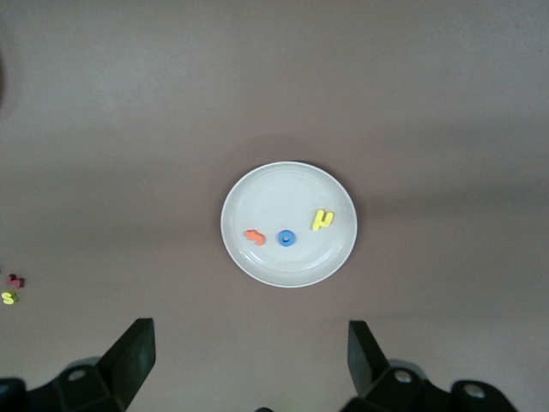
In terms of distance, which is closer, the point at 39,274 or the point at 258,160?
the point at 258,160

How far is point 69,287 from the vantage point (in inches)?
23.03

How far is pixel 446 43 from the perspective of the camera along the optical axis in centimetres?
41.2

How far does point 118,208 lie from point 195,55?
0.263 metres

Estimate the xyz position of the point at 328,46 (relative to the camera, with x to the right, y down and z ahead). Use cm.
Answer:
(6.6, -20.7, 42.5)

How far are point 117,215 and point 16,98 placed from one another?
21.9 centimetres

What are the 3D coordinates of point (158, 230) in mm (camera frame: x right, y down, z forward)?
(-190, 37, 533)

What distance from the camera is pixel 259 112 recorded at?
1.509 ft

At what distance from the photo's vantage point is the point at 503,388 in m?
0.569

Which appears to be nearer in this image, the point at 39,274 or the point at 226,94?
the point at 226,94

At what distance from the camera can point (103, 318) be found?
60.2 cm

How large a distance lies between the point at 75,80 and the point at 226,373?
549mm

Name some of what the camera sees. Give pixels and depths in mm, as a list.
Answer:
- beige plate (283, 184): 486 mm

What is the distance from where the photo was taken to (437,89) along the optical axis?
1.410 ft

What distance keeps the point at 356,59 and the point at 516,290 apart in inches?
16.78

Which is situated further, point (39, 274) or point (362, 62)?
point (39, 274)

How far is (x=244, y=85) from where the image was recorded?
45.0 centimetres

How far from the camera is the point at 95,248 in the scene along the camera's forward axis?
55.4cm
